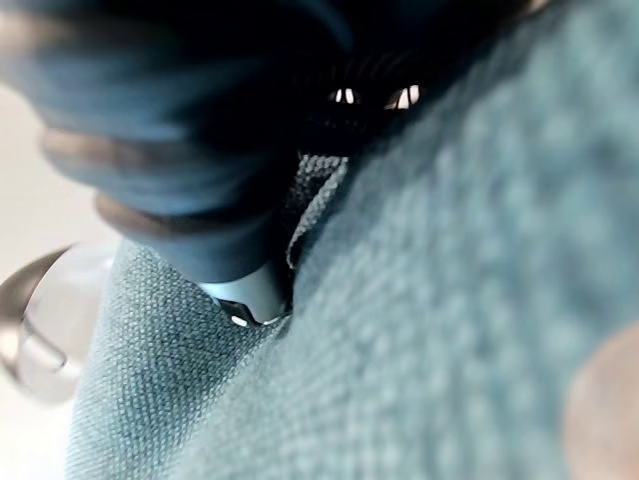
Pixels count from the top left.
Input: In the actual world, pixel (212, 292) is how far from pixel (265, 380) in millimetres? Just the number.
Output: 32
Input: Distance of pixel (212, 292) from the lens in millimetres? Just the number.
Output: 93
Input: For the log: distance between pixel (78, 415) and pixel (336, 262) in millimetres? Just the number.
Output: 123
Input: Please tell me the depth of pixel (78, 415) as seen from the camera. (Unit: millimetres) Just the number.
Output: 123
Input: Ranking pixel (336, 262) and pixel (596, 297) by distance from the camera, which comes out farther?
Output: pixel (336, 262)
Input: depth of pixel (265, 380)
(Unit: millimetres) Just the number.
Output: 98
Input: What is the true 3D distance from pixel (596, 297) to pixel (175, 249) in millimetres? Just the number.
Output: 76
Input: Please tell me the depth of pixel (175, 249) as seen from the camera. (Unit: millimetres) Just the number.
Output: 75
